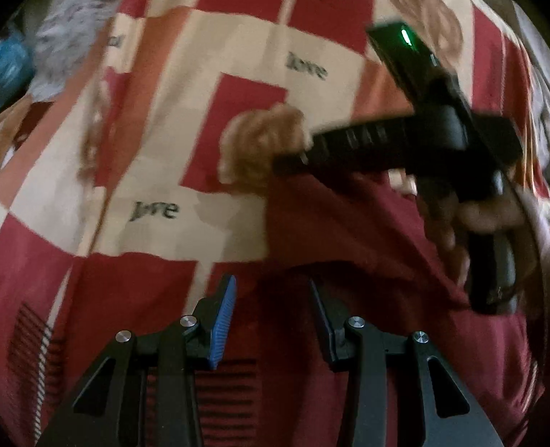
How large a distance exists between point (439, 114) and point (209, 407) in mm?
201

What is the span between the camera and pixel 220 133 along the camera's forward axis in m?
0.235

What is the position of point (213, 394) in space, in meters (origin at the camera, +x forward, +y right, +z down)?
(0.101, -0.037, 0.104)

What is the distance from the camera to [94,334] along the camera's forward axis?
10.4 centimetres

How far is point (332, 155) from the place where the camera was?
0.109 meters

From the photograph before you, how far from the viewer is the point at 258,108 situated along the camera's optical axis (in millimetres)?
243

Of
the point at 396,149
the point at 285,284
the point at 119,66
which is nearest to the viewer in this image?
the point at 396,149

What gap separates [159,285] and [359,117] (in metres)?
0.311

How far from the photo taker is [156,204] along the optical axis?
18.7 cm

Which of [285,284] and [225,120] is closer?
[285,284]

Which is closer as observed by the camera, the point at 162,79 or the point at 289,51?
the point at 162,79

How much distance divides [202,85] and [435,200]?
0.263 meters

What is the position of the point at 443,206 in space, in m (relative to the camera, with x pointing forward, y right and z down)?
(0.111, 0.107, -0.012)

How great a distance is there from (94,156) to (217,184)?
15.6 cm

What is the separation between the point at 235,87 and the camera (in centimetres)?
23.0

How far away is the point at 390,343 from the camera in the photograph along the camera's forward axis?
0.067 m

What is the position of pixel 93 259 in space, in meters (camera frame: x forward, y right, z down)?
(0.147, -0.162, 0.031)

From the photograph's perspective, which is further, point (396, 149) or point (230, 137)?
point (230, 137)

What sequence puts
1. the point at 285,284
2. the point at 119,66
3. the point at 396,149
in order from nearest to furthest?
the point at 396,149 < the point at 285,284 < the point at 119,66

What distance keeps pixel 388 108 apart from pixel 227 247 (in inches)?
11.70

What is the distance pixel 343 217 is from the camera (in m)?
0.175

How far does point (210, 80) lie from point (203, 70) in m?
0.018

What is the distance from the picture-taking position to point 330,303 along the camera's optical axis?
9.1cm
